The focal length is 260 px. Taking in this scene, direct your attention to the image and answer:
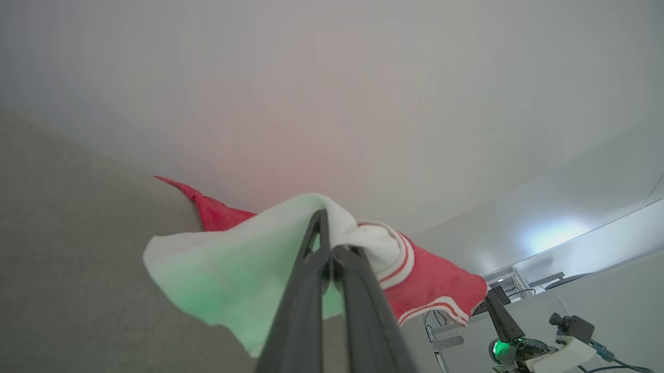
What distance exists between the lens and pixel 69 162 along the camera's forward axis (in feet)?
0.588

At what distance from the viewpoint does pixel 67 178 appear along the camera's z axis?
17.2cm

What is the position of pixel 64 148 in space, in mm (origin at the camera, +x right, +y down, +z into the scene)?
(-198, -23, 182)

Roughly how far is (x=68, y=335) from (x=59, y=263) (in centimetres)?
4.2

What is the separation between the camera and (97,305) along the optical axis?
0.482 feet

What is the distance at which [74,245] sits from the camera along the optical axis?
6.08 inches

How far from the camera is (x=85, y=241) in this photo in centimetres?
16.0

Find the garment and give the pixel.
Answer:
[436,282]

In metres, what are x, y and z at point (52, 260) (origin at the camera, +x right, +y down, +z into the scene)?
(-0.162, 0.048, 0.141)

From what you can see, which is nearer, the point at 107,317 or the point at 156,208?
the point at 107,317

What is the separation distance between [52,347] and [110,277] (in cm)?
4.5

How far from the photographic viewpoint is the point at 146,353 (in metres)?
0.152

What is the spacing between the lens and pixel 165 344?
0.163 m

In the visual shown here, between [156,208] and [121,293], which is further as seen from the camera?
[156,208]

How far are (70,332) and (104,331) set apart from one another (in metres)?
0.016

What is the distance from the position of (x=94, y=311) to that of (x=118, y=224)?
0.061m

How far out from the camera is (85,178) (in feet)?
0.598

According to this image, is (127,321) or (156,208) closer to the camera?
(127,321)
